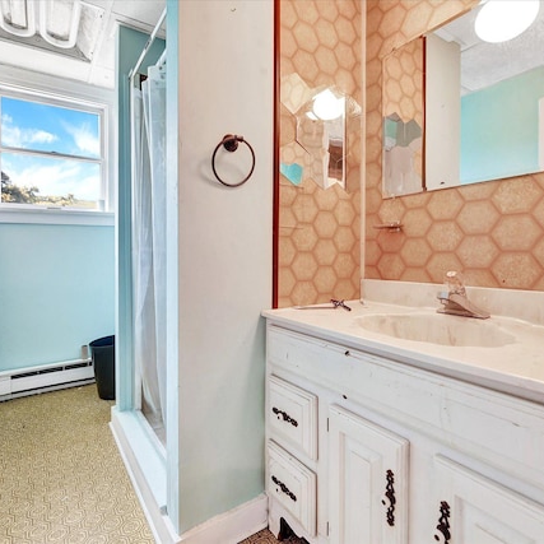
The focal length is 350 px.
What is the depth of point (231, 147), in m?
1.168
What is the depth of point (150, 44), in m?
1.823
